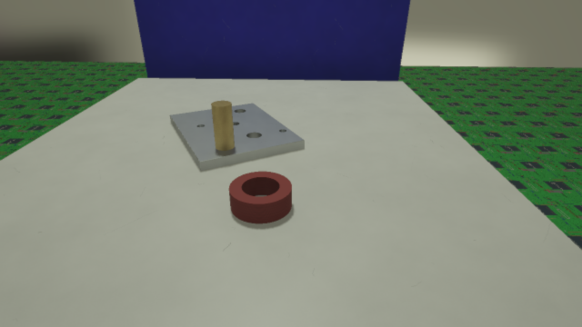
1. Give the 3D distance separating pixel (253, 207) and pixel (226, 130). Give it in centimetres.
12 centimeters.
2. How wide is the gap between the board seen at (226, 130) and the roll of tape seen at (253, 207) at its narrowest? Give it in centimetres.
6 centimeters.
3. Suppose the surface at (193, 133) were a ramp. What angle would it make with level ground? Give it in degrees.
0 degrees.
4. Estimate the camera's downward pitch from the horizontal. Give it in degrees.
27 degrees.
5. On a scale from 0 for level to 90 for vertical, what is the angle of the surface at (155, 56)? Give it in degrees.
90 degrees.
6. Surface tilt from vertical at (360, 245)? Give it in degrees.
90 degrees.
